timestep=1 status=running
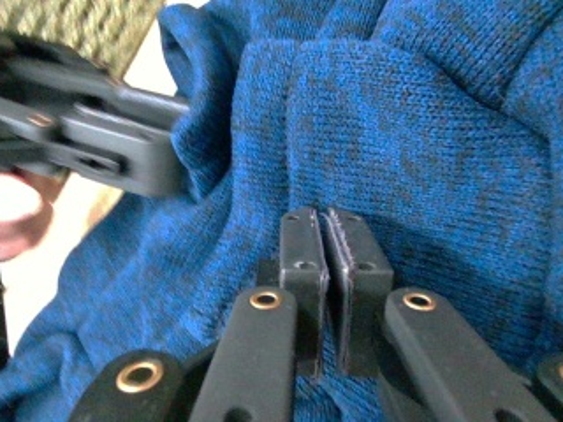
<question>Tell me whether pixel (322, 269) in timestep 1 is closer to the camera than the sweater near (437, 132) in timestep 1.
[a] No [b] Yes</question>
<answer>b</answer>
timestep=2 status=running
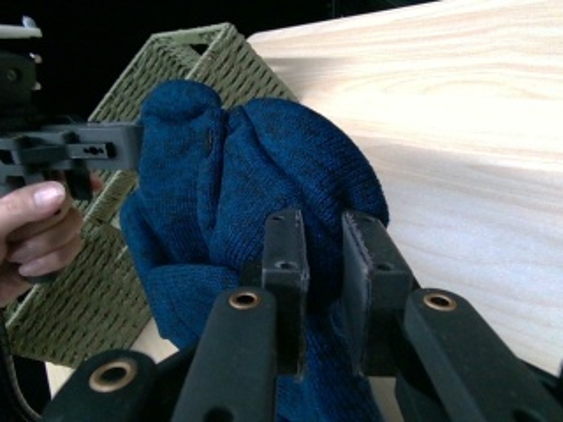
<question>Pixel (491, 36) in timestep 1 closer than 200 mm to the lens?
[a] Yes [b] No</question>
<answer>a</answer>
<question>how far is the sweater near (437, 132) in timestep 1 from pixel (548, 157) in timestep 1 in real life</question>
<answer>27 mm</answer>
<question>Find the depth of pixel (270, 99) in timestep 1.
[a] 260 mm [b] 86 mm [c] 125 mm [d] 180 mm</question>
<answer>c</answer>
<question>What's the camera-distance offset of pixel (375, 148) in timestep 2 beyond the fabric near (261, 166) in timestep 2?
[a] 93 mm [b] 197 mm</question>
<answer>b</answer>
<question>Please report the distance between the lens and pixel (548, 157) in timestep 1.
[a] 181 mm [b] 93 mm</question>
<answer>b</answer>
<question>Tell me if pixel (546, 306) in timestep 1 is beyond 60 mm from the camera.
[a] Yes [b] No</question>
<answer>a</answer>
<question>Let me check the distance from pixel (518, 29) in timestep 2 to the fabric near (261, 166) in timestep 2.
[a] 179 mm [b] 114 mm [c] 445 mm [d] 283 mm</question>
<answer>d</answer>
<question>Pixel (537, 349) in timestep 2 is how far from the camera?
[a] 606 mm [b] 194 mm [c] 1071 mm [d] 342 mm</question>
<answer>b</answer>
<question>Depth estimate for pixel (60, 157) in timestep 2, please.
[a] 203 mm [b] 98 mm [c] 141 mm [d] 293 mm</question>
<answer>a</answer>
